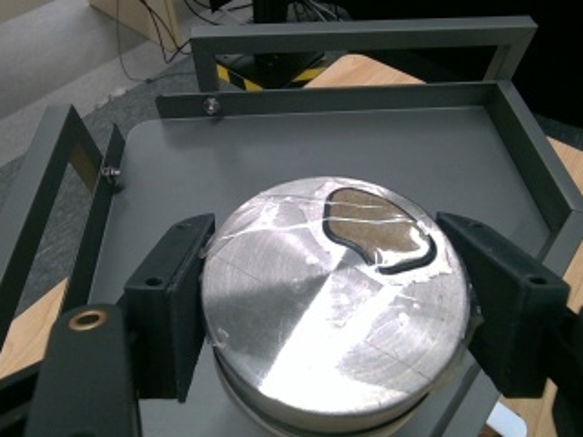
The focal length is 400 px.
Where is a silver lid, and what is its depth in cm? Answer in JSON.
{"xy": [337, 303], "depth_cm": 7.7}
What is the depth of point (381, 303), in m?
0.08
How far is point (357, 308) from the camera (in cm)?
7.6
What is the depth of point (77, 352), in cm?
5.8
